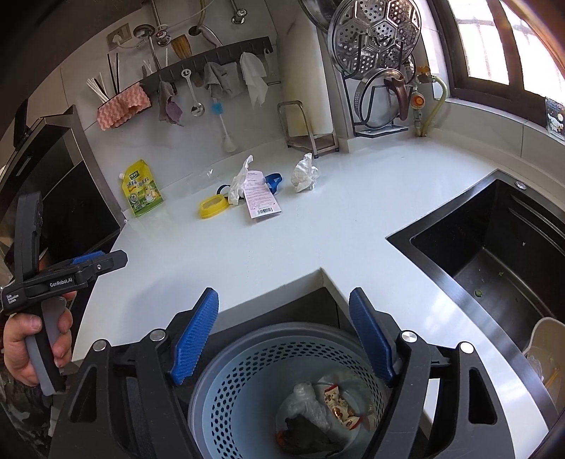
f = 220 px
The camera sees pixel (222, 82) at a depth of 48.9 centimetres.
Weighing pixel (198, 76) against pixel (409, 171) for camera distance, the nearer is pixel (409, 171).
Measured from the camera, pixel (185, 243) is 39.3 centimetres away.
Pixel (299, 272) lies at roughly 26.4 centimetres from the camera.
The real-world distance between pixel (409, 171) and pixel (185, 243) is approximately 48.6 centimetres.
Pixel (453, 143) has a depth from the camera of 45.9 centimetres.
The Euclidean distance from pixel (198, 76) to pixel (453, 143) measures 81.0 centimetres.
